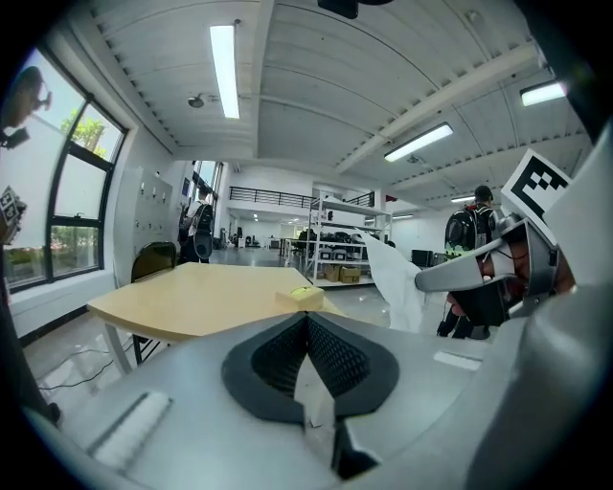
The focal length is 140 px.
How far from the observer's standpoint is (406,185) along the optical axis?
3281mm

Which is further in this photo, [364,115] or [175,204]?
[175,204]

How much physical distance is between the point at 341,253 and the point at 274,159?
237.5cm

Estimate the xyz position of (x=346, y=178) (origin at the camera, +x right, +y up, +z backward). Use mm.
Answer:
(957, 1613, -3279)

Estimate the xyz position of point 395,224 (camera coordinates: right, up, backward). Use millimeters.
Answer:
(3959, 910, -5894)

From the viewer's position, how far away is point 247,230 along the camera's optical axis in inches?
205.07

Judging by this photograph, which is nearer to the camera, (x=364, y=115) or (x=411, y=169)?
(x=364, y=115)

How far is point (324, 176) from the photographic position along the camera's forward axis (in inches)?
125.61

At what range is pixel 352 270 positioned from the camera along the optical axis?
2783 mm

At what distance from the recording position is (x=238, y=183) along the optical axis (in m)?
4.56

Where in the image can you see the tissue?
(397, 286)

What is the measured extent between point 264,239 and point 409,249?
6044 millimetres

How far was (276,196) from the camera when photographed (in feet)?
16.14

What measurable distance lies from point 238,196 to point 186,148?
251.2 centimetres

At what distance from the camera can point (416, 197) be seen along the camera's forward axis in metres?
4.09

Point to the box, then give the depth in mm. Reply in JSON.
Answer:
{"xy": [307, 297], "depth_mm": 479}

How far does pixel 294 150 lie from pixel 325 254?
7.027ft

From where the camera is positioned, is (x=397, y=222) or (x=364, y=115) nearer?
(x=364, y=115)

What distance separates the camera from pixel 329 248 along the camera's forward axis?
283.8cm
